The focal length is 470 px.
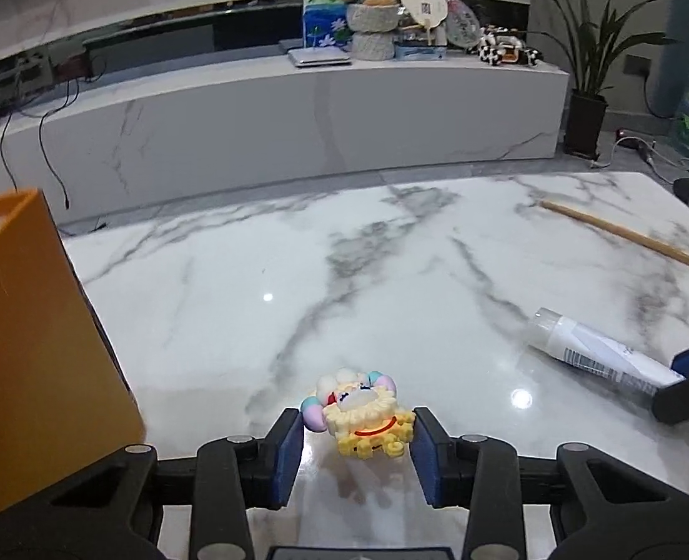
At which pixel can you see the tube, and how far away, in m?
[599, 350], 0.185 m

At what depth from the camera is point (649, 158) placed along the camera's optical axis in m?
1.47

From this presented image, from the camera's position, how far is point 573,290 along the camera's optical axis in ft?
0.83

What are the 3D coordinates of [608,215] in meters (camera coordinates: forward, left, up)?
(0.326, -0.208, 0.054)

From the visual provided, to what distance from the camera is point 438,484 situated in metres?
0.10

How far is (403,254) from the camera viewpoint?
0.28m

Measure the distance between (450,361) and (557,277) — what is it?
0.337 ft

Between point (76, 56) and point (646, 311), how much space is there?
147.6cm

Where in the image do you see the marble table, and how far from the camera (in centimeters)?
(357, 279), 26.5 centimeters

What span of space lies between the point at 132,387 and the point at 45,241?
4.25 inches

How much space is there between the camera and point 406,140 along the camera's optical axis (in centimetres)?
125.9

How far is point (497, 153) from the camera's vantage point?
1348 millimetres

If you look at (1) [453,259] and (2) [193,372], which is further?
(1) [453,259]

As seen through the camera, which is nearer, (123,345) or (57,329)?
(57,329)

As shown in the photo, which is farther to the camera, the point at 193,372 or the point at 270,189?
the point at 270,189

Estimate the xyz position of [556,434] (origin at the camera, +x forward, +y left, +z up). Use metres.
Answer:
(0.179, -0.091, -0.066)

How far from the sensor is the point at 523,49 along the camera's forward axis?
122.0cm

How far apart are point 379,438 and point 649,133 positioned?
7.217ft

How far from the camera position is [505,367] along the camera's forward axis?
8.30 inches
